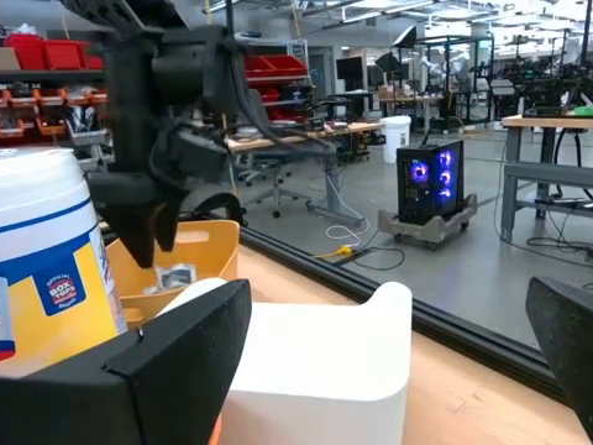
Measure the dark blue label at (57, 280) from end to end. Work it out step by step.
Physical size: about 1.9 cm
Endpoints: (52, 265), (68, 308)
Apparent size = sqrt((68 - 52)^2 + (308 - 265)^2) = 46 px
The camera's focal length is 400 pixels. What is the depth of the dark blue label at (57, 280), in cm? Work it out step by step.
Depth = focal length * physical size / apparent size = 400 * 1.9 / 46 = 16.5 cm
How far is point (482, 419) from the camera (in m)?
0.307
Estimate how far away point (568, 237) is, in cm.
270.3
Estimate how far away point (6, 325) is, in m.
0.156
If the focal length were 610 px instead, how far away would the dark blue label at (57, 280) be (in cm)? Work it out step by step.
Depth = focal length * physical size / apparent size = 610 * 1.9 / 46 = 25.2 cm
